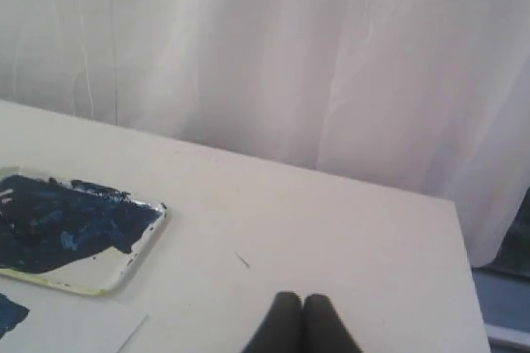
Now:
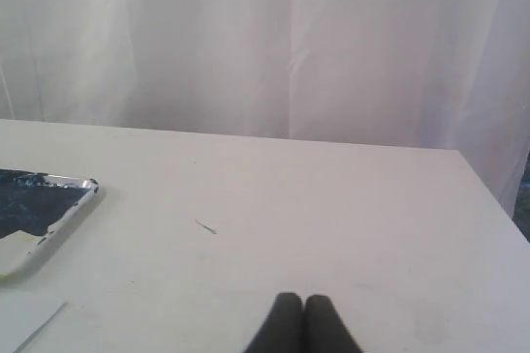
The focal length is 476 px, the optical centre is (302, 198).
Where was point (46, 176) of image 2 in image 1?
[128, 195]
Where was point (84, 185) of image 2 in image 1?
[157, 208]
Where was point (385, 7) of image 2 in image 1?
[412, 80]
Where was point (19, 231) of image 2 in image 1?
[112, 247]
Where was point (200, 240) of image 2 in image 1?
[239, 270]
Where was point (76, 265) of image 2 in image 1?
[152, 283]
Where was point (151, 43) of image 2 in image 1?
[214, 78]
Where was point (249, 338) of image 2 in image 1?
on the gripper
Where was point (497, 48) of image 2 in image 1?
[503, 124]
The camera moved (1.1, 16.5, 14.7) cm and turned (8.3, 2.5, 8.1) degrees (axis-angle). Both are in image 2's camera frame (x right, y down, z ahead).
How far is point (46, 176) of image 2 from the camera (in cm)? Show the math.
Match in image 1: (128, 195)
Lens distortion: small
With the camera's turn undone = (128, 195) rotated by (-8.3, -2.5, -8.1) degrees = (108, 292)
Disparity in y = 292 - 176 = 116 px
Pixels from centre = 292 - 198 = 94 px
Depth = (focal length · move down - pixels from centre · move ahead) / disparity = (476 · 16.5 - 94 · 14.7) / 116 = (7854 - 1381.8) / 116 = 6472.2 / 116 = 55.8 cm
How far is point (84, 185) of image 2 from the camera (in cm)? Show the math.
Match in image 1: (157, 208)
Lens distortion: small
With the camera's turn undone = (157, 208) rotated by (-8.3, -2.5, -8.1) degrees = (139, 301)
Disparity in y = 301 - 185 = 116 px
Pixels from centre = 301 - 198 = 103 px
Depth = (focal length · move down - pixels from centre · move ahead) / disparity = (476 · 16.5 - 103 · 14.7) / 116 = (7854 - 1514.1) / 116 = 6339.9 / 116 = 54.7 cm
